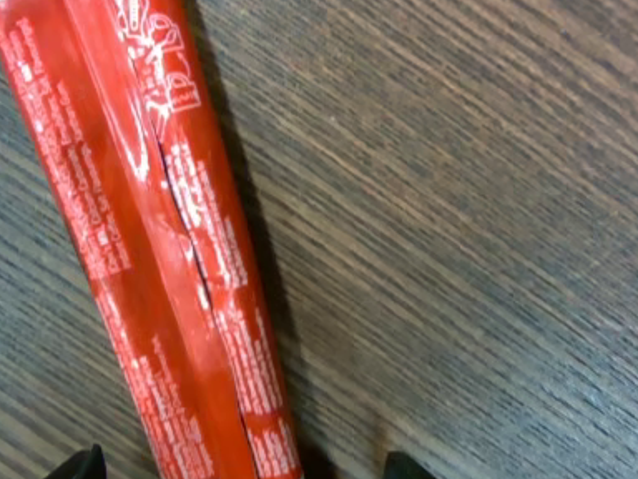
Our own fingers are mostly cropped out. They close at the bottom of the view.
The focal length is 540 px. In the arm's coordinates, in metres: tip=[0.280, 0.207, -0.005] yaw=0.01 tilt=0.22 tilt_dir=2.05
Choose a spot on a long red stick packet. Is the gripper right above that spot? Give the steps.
Long red stick packet: pixel (90, 37)
Going straight down, the gripper lands at: (241, 477)
Offset right in the picture ≈ -0.021 m
Offset up in the picture ≈ 0.072 m
Picture right, in the arm's axes = (cos(yaw), sin(yaw)) = (cos(0.01), sin(0.01)) = (1.000, 0.010)
Picture up, in the arm's axes = (-sin(yaw), cos(yaw)) = (-0.010, 1.000)
Move = offset right * picture right + offset up * picture up = -0.021 * (1.000, 0.010) + 0.072 * (-0.010, 1.000) = (-0.022, 0.072) m
Target = tip + move = (0.280, 0.207) + (-0.022, 0.072) = (0.258, 0.279) m
Length of the move = sqrt((-0.022)^2 + 0.072^2) = 0.075 m
Lined up (within 0.02 m)? 0.075 >= 0.02, so no
